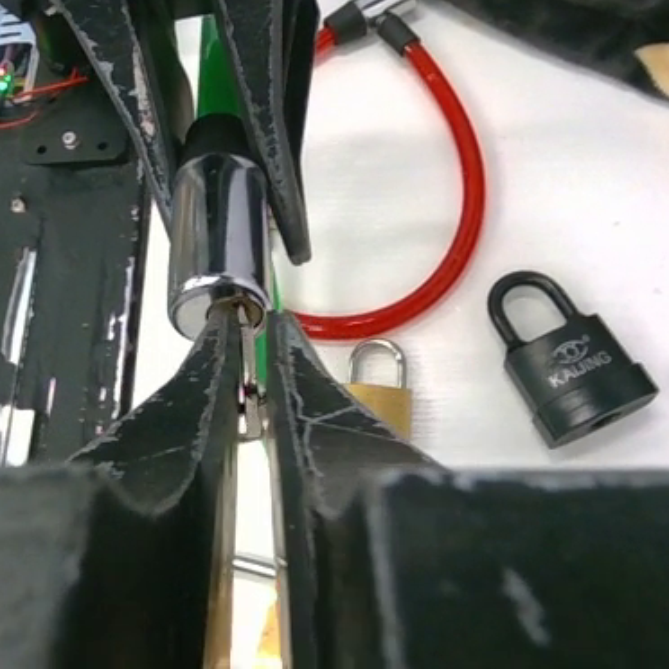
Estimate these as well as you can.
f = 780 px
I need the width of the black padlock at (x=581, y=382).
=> Maybe 51 millimetres.
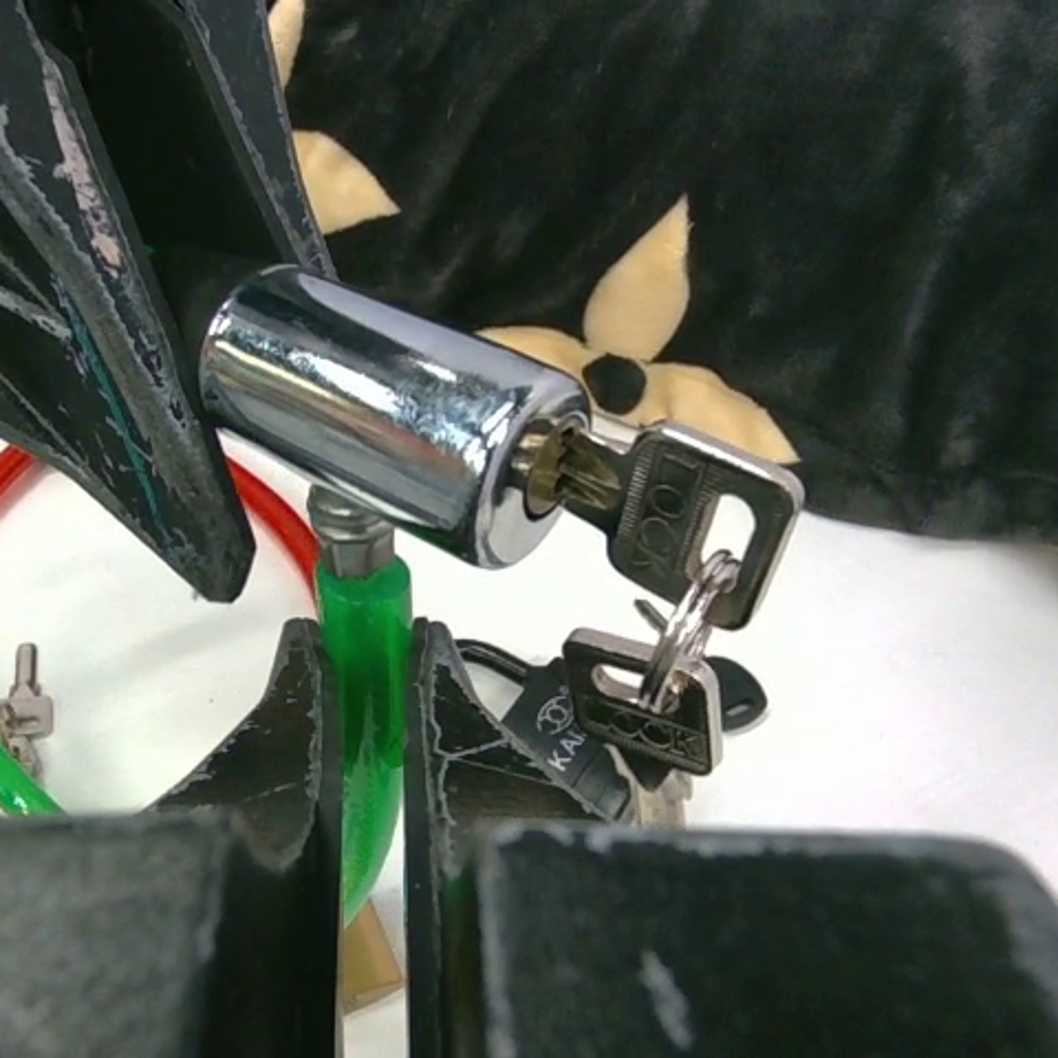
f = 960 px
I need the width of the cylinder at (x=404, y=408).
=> Maybe 20 millimetres.
